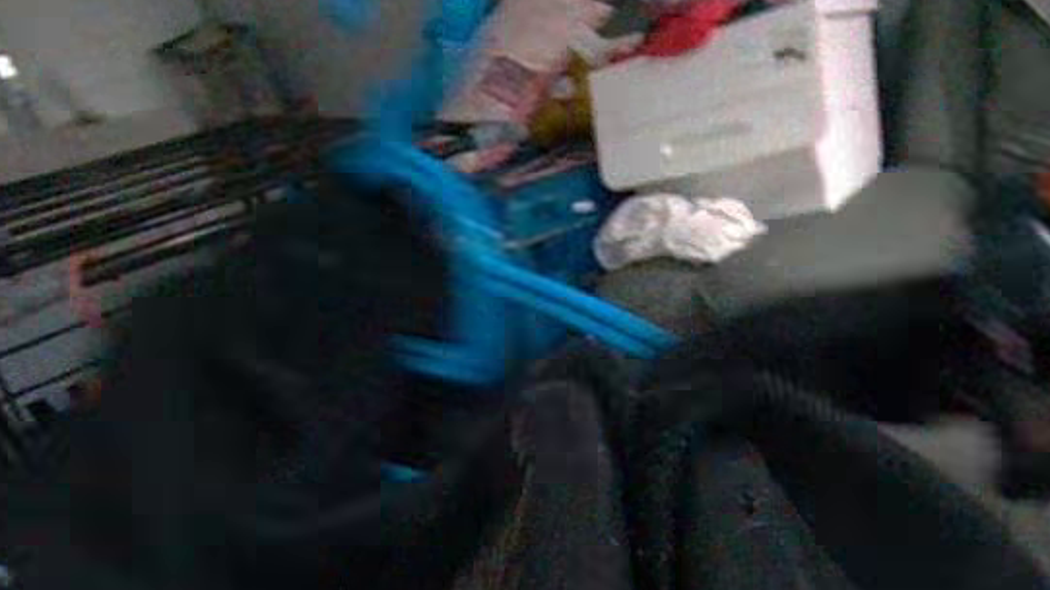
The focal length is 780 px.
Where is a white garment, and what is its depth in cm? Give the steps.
Location: (651, 226)
Edge pixels: (601, 233), (762, 224)
Size in pixels = √((762 - 601)² + (233 - 224)²) = 161 px
Real size ≈ 23.5 cm
Depth = focal length · real size / size in pixels = 780 · 23.5 / 161 = 113.9 cm
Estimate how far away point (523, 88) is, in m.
1.335
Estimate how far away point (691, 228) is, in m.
1.071
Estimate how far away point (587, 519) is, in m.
0.067
